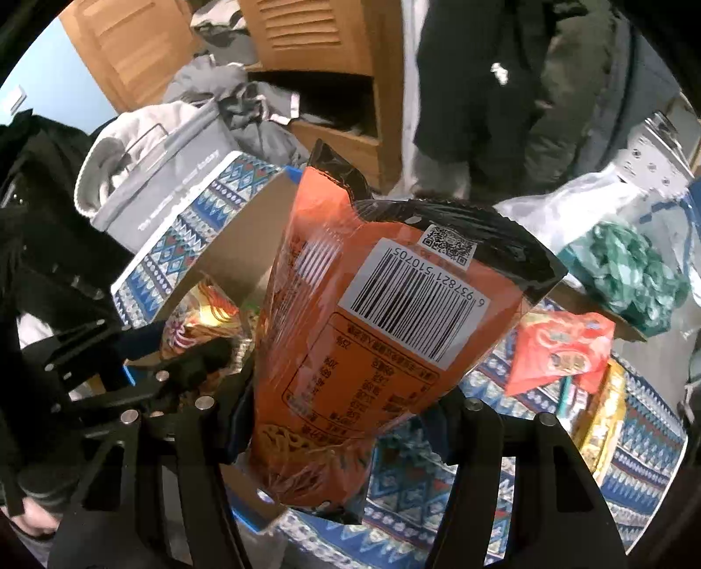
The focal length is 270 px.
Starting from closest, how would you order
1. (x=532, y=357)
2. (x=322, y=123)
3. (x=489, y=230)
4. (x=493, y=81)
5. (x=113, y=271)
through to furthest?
(x=489, y=230), (x=532, y=357), (x=493, y=81), (x=113, y=271), (x=322, y=123)

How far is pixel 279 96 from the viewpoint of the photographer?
0.73 metres

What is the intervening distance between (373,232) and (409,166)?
619 mm

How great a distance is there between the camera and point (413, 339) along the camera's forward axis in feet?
0.21

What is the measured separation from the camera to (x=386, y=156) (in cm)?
70.1

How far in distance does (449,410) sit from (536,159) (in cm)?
43.1

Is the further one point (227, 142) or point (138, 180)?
point (227, 142)

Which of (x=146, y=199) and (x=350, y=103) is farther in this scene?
(x=350, y=103)

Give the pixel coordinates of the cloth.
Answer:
(649, 460)

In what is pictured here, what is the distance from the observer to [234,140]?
50.5 cm

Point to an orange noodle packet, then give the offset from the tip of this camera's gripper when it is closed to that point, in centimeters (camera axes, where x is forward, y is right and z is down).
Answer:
(373, 324), offset (-6.4, 0.7, -2.6)

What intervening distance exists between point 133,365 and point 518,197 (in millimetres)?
620

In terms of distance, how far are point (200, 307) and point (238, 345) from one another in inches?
1.23

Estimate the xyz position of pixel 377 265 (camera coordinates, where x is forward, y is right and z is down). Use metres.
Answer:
(0.066, 0.009, -0.004)

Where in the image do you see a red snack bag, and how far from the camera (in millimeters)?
(561, 350), 220 millimeters

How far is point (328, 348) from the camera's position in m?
0.07

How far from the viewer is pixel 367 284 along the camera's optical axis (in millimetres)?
66

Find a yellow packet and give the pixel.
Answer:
(605, 416)

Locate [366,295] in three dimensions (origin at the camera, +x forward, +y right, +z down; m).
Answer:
(0.066, 0.007, 0.003)

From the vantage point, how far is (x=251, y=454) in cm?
8.1

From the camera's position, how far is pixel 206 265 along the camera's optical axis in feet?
0.90
